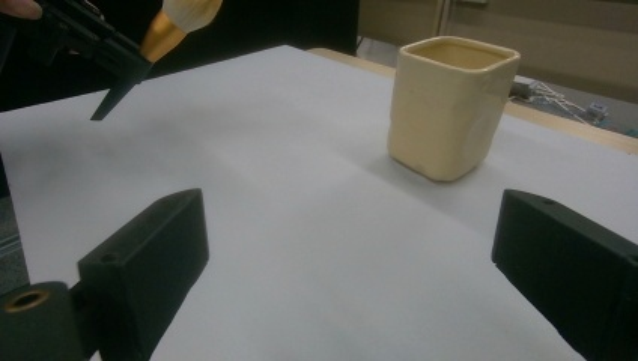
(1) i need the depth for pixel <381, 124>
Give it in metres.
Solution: 0.409 m
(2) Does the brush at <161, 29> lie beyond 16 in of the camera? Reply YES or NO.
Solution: NO
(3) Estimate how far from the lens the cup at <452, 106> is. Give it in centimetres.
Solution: 25.7 cm
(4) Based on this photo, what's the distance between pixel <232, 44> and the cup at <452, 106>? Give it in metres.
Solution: 1.108 m
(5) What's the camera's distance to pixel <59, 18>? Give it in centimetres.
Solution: 26.5 cm
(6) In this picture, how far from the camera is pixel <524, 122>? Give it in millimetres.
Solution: 410 mm
